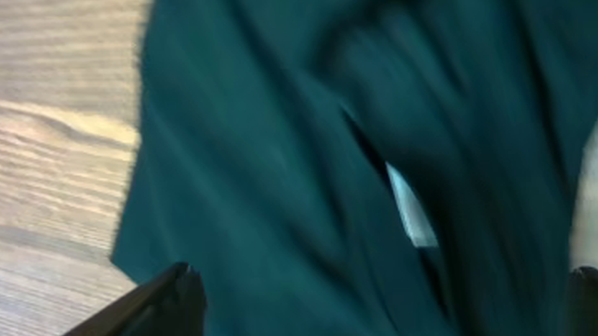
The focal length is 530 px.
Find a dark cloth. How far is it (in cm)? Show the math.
Location: (394, 18)
Endpoints: (142, 56), (585, 139)
Apparent size = sqrt((585 - 142)**2 + (139 - 56)**2) = 451 px
Actual size ~ 21.0 cm
Depth = focal length * actual size / apparent size = 530 * 21.0 / 451 = 24.7 cm
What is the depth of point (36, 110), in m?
0.288
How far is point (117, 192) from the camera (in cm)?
27.8
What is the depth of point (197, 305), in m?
0.095
